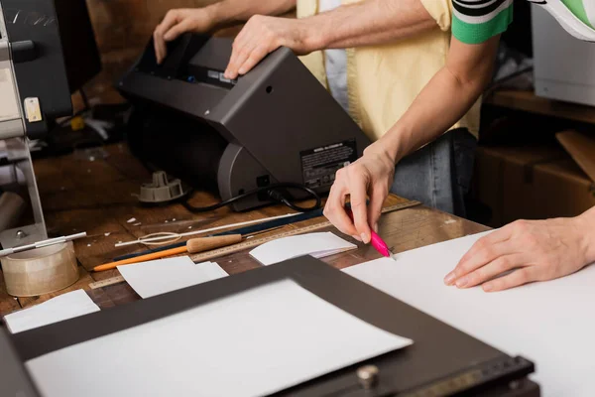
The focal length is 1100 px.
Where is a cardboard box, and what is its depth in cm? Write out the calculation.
Pixel: (531, 184)
Edges: (474, 177), (593, 191)
Size in the image = √((593 − 474)² + (191 − 177)²) = 120 px
Physical size ≈ 25.9 cm
Depth = focal length × physical size ÷ size in the image = 1100 × 25.9 ÷ 120 = 237.4 cm
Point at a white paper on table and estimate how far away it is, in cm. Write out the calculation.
Pixel: (169, 275)
Edges: (124, 278), (224, 270)
Size in the image = √((224 − 124)² + (278 − 270)²) = 100 px
Physical size ≈ 13.1 cm
Depth = focal length × physical size ÷ size in the image = 1100 × 13.1 ÷ 100 = 144.1 cm
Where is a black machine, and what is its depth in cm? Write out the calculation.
Pixel: (237, 121)
Edges: (120, 91), (362, 151)
Size in the image = √((362 − 120)² + (151 − 91)²) = 249 px
Physical size ≈ 39.3 cm
Depth = focal length × physical size ÷ size in the image = 1100 × 39.3 ÷ 249 = 173.6 cm
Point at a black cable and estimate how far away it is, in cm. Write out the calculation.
Pixel: (271, 194)
Edges: (182, 204), (319, 196)
Size in the image = √((319 − 182)² + (204 − 196)²) = 137 px
Physical size ≈ 21.3 cm
Depth = focal length × physical size ÷ size in the image = 1100 × 21.3 ÷ 137 = 171.0 cm
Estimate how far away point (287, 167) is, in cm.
170.9
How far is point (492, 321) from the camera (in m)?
1.249
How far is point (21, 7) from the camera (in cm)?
149.6
